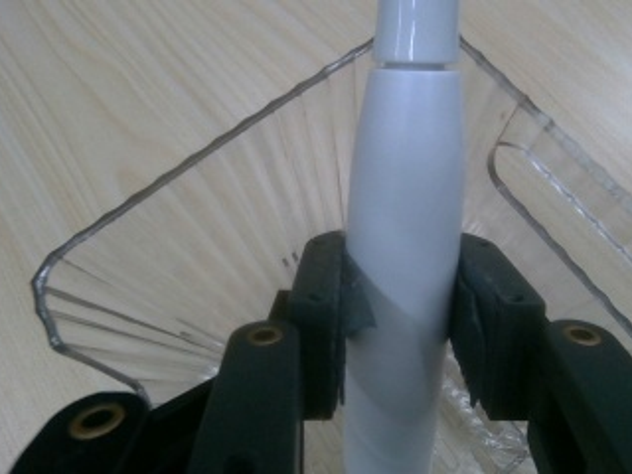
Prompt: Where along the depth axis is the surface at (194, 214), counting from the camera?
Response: 200 millimeters.

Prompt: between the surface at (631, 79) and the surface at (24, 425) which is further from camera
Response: The surface at (631, 79).

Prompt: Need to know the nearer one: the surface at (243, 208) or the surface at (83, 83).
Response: The surface at (243, 208).

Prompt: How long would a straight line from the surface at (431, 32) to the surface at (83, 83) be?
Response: 213 millimeters.

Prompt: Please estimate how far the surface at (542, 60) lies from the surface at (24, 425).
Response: 288 millimeters.

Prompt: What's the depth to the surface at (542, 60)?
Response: 218 millimeters.

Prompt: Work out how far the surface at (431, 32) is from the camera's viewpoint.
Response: 76 millimeters.

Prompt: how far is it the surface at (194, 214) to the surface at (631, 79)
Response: 232 millimeters.

